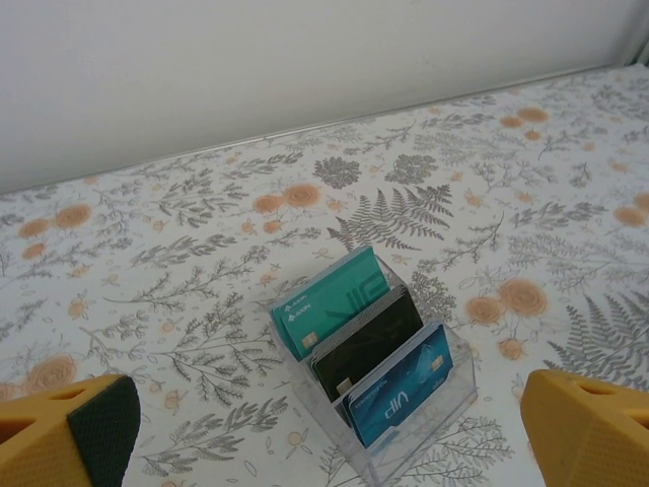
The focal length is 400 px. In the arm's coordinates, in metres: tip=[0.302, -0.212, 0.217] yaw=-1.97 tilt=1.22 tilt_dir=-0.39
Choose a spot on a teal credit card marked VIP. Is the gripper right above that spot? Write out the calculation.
Teal credit card marked VIP: at (348, 286)
Where the gripper would land: below the picture
Error right in the picture ≈ 0.011 m
Error up in the picture ≈ 0.142 m
Picture right, in the arm's axes = (cos(yaw), sin(yaw)) = (cos(-1.97), sin(-1.97)) = (-0.389, -0.921)
Picture up, in the arm's axes = (-sin(yaw), cos(yaw)) = (0.921, -0.389)
Move = error right * picture right + error up * picture up = 0.011 * (-0.389, -0.921) + 0.142 * (0.921, -0.389) = (0.127, -0.065) m
Target = tip + move = (0.302, -0.212) + (0.127, -0.065) = (0.429, -0.277) m
Distance to move = sqrt(0.127^2 + (-0.065)^2) = 0.143 m
Lined up (within 0.02 m)? 0.143 >= 0.02, so no
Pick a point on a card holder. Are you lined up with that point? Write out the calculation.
Card holder: at (381, 462)
Where the gripper would land: below the picture
Error right in the picture ≈ 0.028 m
Error up in the picture ≈ 0.041 m
Picture right, in the arm's axes = (cos(yaw), sin(yaw)) = (cos(-1.97), sin(-1.97)) = (-0.389, -0.921)
Picture up, in the arm's axes = (-sin(yaw), cos(yaw)) = (0.921, -0.389)
Move = error right * picture right + error up * picture up = 0.028 * (-0.389, -0.921) + 0.041 * (0.921, -0.389) = (0.027, -0.042) m
Target = tip + move = (0.302, -0.212) + (0.027, -0.042) = (0.329, -0.254) m
Distance to move = sqrt(0.027^2 + (-0.042)^2) = 0.050 m
Lined up (within 0.02 m)? 0.050 >= 0.02, so no
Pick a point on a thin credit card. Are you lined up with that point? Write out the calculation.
Thin credit card: at (392, 391)
Where the gripper would land: below the picture
Error right in the picture ≈ 0.038 m
Error up in the picture ≈ 0.076 m
Picture right, in the arm's axes = (cos(yaw), sin(yaw)) = (cos(-1.97), sin(-1.97)) = (-0.389, -0.921)
Picture up, in the arm's axes = (-sin(yaw), cos(yaw)) = (0.921, -0.389)
Move = error right * picture right + error up * picture up = 0.038 * (-0.389, -0.921) + 0.076 * (0.921, -0.389) = (0.055, -0.065) m
Target = tip + move = (0.302, -0.212) + (0.055, -0.065) = (0.357, -0.277) m
Distance to move = sqrt(0.055^2 + (-0.065)^2) = 0.085 m
Lined up (within 0.02 m)? 0.085 >= 0.02, so no
